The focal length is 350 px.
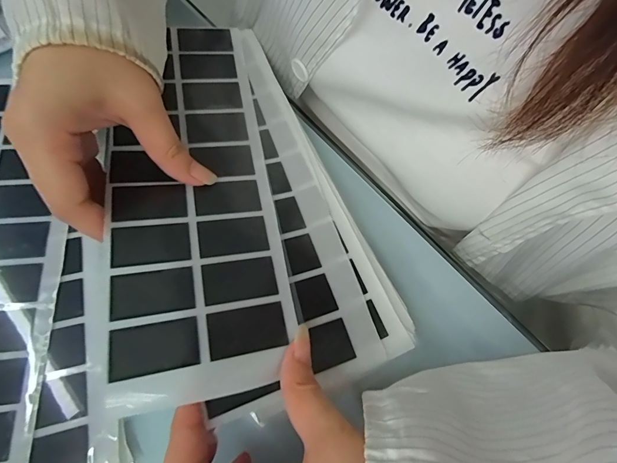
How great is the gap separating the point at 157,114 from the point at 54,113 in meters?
0.046

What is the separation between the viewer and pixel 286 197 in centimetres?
24.3

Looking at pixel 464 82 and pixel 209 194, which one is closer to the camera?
pixel 464 82

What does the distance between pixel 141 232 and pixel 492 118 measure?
19.7 centimetres

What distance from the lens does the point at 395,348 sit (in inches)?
8.41

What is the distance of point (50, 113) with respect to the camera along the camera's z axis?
173 millimetres

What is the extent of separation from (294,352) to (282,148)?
144mm

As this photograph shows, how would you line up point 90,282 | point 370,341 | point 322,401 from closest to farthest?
point 322,401 → point 370,341 → point 90,282

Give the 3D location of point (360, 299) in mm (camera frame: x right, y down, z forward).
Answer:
(34, 43, 223)

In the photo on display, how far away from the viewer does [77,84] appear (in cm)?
17.5

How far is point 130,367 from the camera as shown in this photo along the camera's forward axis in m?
0.172

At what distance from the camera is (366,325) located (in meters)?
0.217

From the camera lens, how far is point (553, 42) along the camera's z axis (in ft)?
0.459

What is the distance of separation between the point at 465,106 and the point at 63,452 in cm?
28.8

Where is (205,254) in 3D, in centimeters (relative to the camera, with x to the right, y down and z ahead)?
(-6.0, 1.4, 20.9)

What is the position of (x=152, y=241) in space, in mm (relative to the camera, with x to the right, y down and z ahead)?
(-88, 6, 206)

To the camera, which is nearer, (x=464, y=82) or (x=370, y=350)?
(x=464, y=82)

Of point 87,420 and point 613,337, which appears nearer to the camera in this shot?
point 87,420

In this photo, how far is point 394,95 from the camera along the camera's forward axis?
0.223 meters

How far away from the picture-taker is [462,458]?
0.473 feet

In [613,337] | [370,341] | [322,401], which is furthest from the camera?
[613,337]

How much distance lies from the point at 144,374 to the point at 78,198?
0.314ft

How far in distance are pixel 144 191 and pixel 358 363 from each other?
0.545 ft
